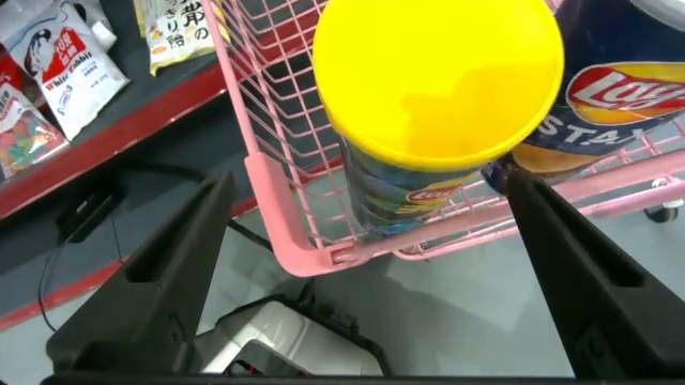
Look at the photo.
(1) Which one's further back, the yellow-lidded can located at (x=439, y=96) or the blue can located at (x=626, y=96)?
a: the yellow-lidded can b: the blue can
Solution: b
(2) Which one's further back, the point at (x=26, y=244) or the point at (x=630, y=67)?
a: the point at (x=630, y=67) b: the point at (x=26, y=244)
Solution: b
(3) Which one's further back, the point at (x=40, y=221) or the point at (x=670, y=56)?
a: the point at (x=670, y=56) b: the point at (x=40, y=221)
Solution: b
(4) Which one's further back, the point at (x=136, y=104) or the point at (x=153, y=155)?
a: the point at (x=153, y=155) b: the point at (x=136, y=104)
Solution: a
